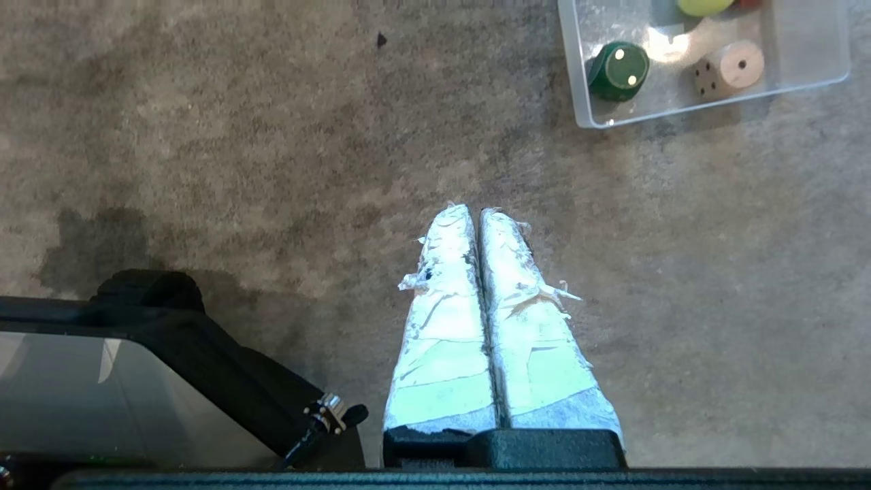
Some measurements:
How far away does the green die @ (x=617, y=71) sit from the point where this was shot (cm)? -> Somewhere near 46.6 cm.
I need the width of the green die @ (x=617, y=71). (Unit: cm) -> roughly 5.8 cm
